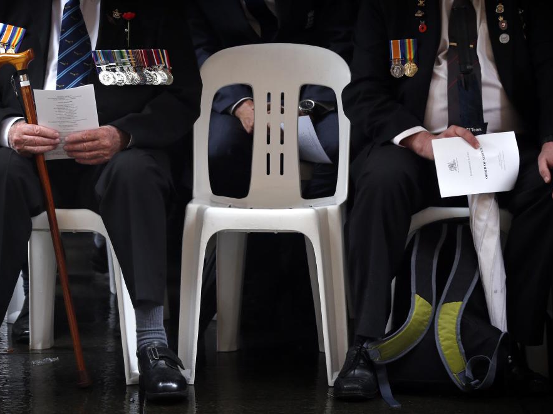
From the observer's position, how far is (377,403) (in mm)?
4239

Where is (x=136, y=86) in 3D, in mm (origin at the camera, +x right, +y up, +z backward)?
(-445, 384, -5077)

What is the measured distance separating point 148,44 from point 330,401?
1.49 metres

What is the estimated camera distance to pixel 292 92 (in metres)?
5.43

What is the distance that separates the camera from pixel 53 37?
512 cm

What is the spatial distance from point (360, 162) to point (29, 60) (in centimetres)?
110

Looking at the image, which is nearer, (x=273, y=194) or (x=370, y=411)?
(x=370, y=411)

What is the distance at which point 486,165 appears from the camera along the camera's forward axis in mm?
4470

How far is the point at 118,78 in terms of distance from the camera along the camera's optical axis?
16.5ft

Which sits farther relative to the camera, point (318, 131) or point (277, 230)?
point (318, 131)

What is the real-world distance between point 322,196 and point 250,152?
0.31 m

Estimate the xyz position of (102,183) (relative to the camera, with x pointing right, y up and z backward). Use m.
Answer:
(-0.49, 0.07, -4.51)

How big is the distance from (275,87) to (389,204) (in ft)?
3.64

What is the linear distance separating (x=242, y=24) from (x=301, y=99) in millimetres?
430

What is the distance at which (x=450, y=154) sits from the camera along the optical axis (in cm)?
450

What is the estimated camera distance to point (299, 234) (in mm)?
6449

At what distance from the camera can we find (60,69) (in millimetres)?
5003

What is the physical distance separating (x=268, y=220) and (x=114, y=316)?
194 cm

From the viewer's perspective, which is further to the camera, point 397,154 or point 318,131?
point 318,131

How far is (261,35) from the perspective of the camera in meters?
6.07

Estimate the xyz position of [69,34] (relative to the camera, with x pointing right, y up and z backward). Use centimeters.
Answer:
(-65, 55, -505)
